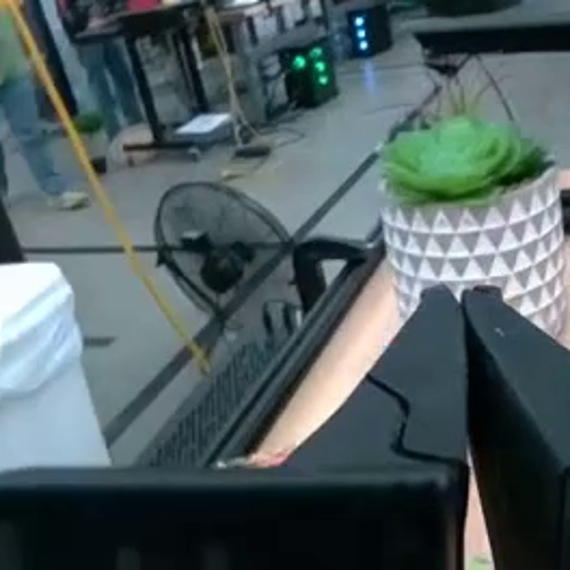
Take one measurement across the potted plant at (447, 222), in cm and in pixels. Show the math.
True size ≈ 12.5 cm
Endpoints: (383, 222), (562, 222)
Size in the image = 562 - 383 = 179 px
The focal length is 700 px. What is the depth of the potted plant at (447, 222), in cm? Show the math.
Depth = focal length * true size / size in the image = 700 * 12.5 / 179 = 48.9 cm
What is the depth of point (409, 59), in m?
5.185
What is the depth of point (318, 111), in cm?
452.0
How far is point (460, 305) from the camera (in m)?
0.100
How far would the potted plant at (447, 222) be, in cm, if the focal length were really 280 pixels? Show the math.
Depth = focal length * true size / size in the image = 280 * 12.5 / 179 = 19.6 cm
